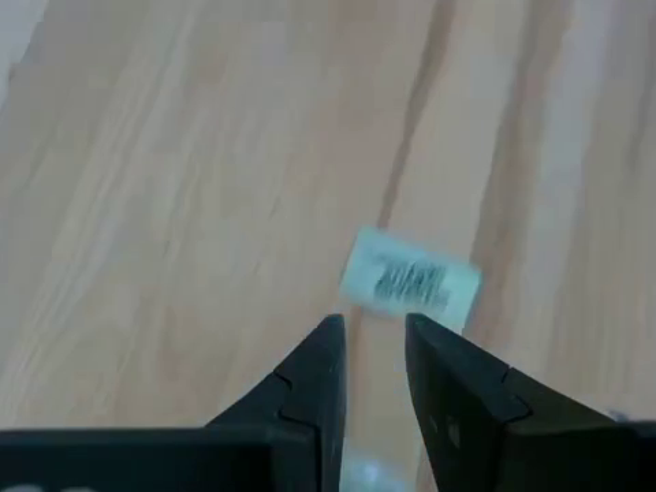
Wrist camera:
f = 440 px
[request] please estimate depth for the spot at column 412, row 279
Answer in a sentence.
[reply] It's roughly 20.0 cm from the lens.
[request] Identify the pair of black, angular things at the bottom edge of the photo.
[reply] They are the fingers of the gripper.
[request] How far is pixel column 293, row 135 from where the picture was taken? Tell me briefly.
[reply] 20.8 cm or so.
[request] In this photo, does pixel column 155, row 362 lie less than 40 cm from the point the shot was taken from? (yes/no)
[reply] Yes.
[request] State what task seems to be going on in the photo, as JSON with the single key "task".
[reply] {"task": "picking up or placing a small item on a wooden surface with a gripper"}
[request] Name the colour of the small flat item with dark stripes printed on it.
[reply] It is a pale blue-green colour.
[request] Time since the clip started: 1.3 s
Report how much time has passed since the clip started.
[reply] 1.3 s have passed since the clip started.
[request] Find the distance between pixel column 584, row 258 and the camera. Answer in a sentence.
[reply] I'd say 20.8 cm.
